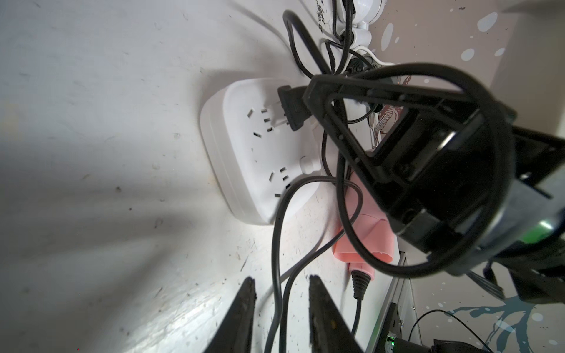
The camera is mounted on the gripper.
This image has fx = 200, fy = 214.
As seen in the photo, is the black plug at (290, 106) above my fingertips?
Yep.
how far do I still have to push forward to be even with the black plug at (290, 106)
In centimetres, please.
Close to 6 centimetres.
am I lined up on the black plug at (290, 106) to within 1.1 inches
nope
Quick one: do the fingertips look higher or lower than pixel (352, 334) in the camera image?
In the camera image, the fingertips appear higher than pixel (352, 334).
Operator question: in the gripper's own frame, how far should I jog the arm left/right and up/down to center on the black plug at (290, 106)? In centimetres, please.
Move 1 centimetre right and 7 centimetres up.
